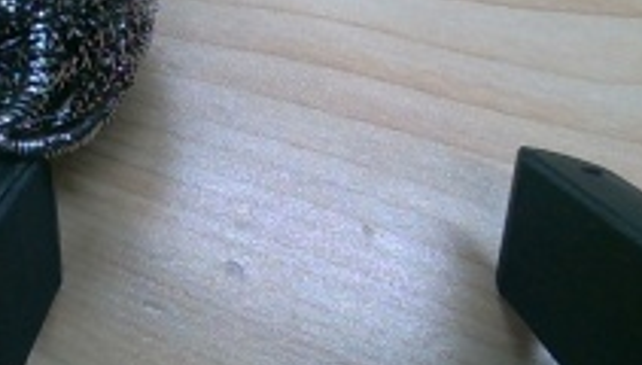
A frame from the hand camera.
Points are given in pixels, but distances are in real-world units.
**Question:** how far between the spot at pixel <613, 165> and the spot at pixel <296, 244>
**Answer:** about 6.0 centimetres

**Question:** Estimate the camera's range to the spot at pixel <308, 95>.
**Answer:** about 12.6 centimetres

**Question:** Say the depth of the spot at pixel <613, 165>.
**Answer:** about 12.8 centimetres

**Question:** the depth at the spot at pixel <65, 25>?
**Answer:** about 8.0 centimetres

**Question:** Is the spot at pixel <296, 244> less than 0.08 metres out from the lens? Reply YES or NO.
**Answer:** NO

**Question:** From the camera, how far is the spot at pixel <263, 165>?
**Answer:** about 11.8 centimetres

